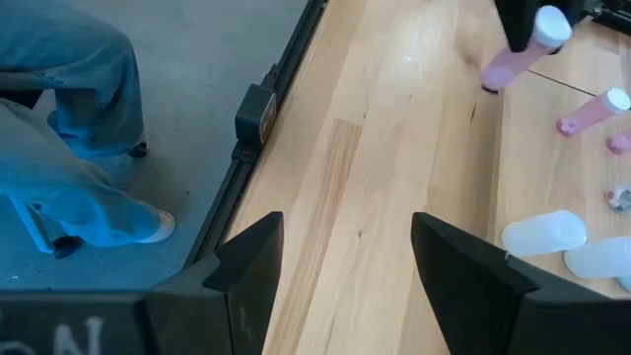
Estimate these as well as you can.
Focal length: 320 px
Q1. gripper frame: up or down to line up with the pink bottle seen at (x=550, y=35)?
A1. up

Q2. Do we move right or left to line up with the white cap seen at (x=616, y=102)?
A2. right

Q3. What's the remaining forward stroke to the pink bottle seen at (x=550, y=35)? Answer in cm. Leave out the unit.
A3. 13.1

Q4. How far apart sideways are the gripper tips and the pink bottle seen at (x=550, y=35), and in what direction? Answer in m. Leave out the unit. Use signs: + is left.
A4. -0.144

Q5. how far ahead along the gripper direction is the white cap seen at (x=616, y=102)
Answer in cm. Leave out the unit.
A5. 23.9

